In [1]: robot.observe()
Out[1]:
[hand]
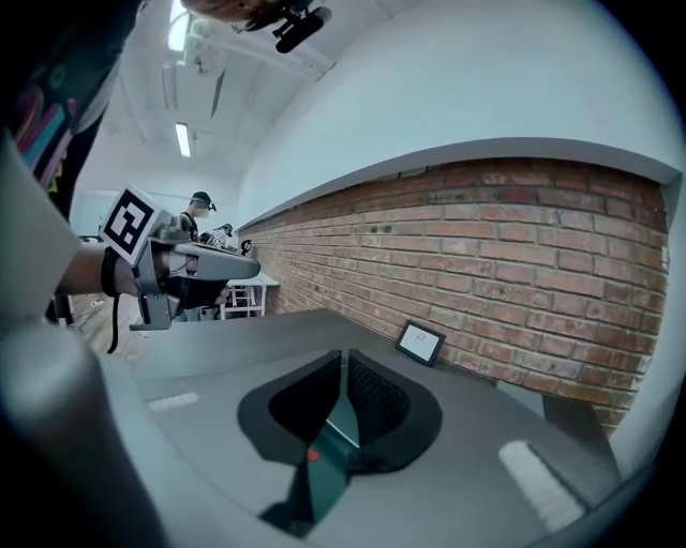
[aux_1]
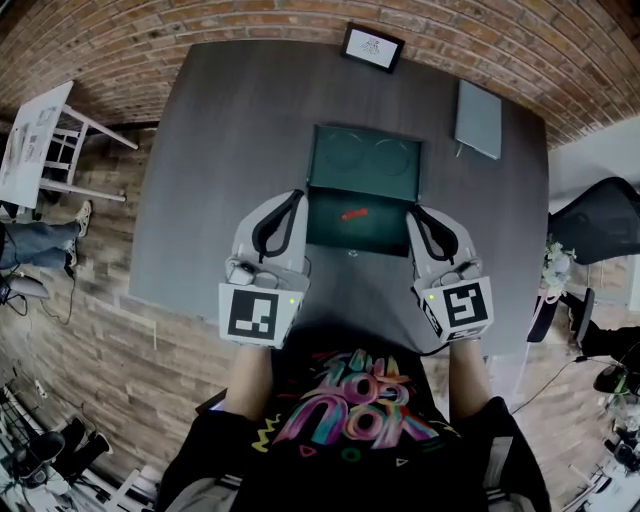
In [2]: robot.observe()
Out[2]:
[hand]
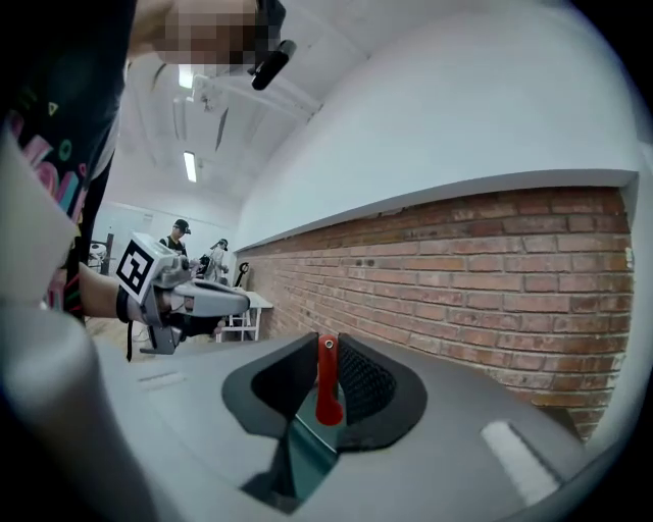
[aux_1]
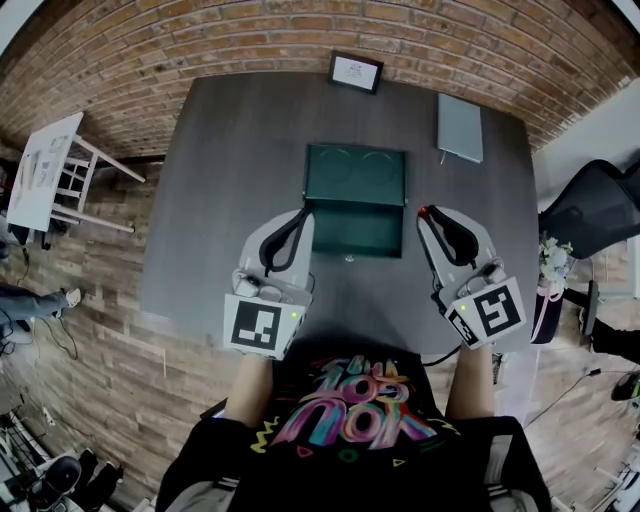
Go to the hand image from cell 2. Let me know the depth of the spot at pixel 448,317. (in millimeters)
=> approximately 412 mm
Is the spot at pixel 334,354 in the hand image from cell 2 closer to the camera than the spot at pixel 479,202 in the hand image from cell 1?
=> yes
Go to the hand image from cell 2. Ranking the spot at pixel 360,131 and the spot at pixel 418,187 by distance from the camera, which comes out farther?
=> the spot at pixel 360,131
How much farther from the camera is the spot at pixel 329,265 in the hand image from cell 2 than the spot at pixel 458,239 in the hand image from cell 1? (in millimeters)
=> 470 mm
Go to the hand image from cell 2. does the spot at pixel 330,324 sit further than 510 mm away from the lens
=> yes
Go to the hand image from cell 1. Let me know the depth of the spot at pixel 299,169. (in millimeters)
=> approximately 975 mm
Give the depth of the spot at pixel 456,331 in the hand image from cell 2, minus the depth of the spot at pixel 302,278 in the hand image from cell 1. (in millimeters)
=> -729 mm
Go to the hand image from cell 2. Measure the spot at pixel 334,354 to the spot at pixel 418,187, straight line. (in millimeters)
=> approximately 532 mm
